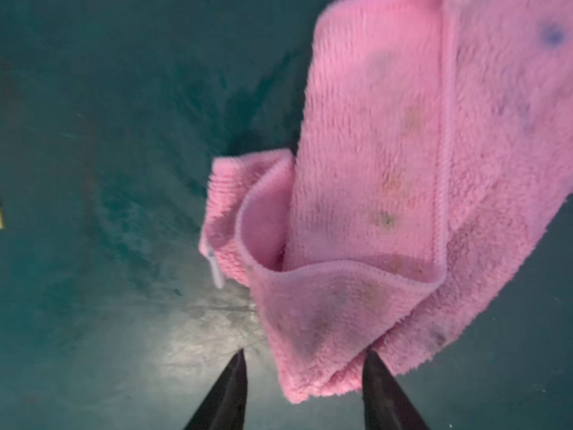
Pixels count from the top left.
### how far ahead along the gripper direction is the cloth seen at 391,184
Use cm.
Looks like 3.6cm.

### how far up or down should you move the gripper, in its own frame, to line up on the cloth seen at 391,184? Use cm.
Move the gripper 5.4cm up.

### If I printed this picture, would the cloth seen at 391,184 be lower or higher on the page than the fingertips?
In the picture, the cloth seen at 391,184 appears higher than the fingertips.

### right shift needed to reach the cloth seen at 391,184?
Yes.

